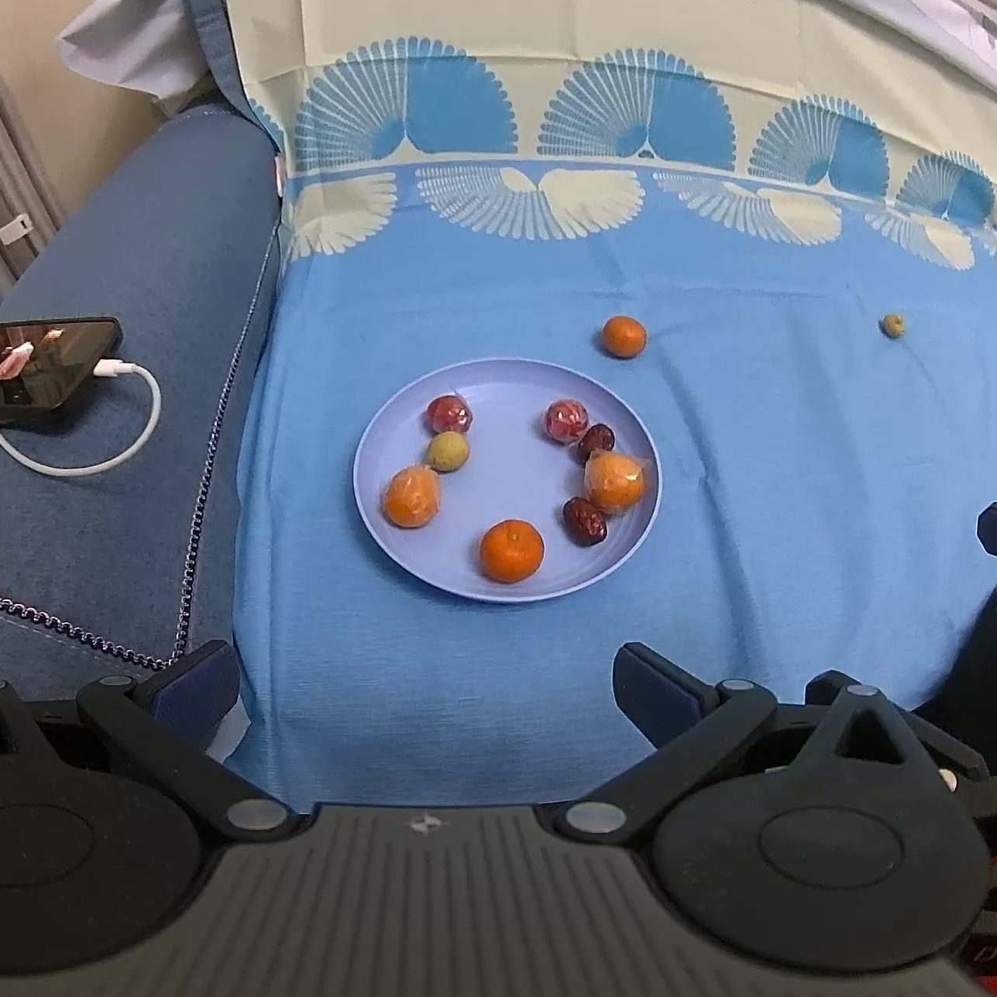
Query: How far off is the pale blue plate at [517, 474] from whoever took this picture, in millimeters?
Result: approx. 390 mm
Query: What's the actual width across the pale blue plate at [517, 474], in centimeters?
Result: approx. 20.0 cm
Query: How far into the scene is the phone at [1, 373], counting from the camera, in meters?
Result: approx. 0.253 m
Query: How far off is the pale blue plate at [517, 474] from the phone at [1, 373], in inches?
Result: approx. 13.2 in
